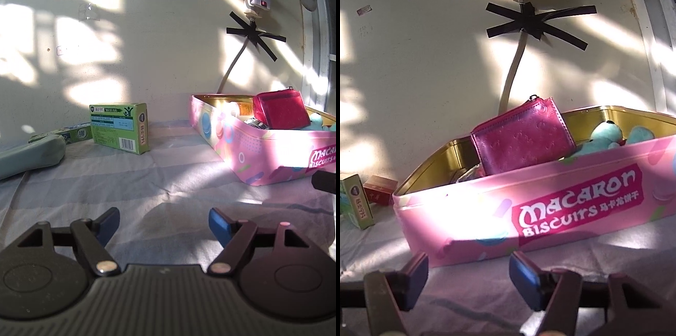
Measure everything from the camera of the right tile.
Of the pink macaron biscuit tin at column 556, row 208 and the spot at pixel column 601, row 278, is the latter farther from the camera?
nope
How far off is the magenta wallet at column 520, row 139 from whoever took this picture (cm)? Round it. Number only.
29
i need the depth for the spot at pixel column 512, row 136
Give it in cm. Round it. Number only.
29
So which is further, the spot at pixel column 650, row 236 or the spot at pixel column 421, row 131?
spot at pixel column 421, row 131
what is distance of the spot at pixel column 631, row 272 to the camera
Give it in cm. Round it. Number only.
17
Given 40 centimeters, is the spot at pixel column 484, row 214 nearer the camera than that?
yep
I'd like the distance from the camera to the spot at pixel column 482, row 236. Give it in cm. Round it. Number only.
21
